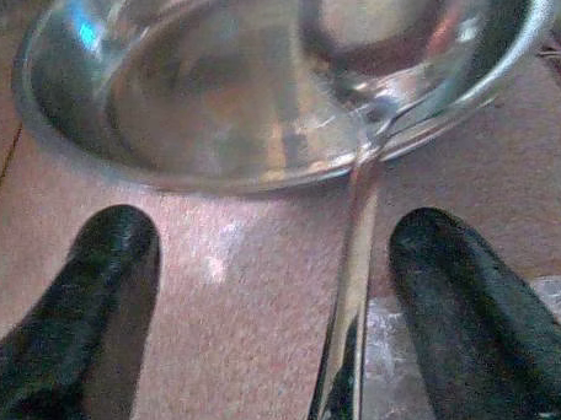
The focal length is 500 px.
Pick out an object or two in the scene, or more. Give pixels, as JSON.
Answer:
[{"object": "spoon", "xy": [369, 71]}]

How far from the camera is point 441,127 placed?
0.380ft

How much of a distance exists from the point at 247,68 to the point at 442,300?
12.9 centimetres

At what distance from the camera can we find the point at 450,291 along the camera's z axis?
3.19 inches

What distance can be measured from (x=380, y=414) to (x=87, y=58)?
14.7 cm

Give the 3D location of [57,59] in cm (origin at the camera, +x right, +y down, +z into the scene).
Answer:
(-7.4, -5.0, 15.8)

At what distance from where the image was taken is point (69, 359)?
0.060 meters

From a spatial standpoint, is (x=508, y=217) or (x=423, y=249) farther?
(x=508, y=217)

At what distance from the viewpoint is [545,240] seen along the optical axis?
0.415 feet

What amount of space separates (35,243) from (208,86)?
8.2cm

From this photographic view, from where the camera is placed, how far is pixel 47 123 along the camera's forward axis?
5.08 inches

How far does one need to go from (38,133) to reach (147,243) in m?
0.058

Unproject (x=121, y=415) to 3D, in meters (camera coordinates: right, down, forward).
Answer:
(-0.024, 0.031, 0.071)

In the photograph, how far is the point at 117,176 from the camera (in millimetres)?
115

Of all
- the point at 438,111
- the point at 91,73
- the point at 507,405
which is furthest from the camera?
the point at 91,73

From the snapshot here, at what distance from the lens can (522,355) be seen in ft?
0.211

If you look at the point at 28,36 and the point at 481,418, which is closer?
the point at 481,418

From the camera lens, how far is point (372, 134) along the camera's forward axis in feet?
0.449
